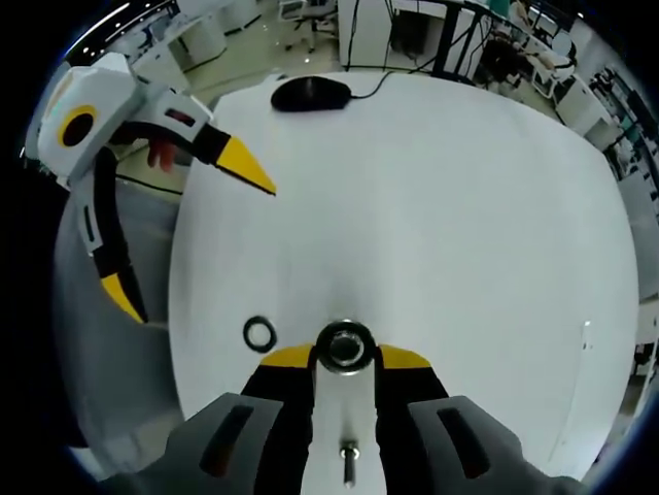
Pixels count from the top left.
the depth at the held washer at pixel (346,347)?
12.5 cm.
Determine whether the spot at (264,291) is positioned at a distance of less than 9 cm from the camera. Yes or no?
No.
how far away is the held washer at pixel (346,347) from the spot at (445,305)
11.3 cm.
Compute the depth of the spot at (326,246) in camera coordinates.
20.5 cm.
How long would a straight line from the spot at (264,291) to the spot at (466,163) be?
27.4 cm.
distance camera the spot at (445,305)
18.4 cm.
